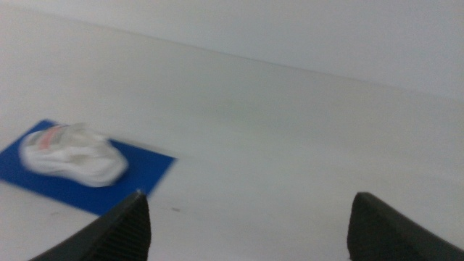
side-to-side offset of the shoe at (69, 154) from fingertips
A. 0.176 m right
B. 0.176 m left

B

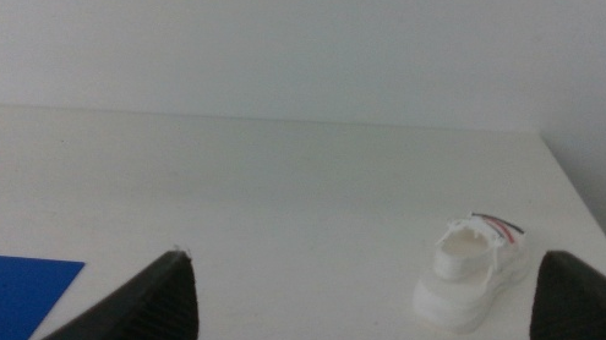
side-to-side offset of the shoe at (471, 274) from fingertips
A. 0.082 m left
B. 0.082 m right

B

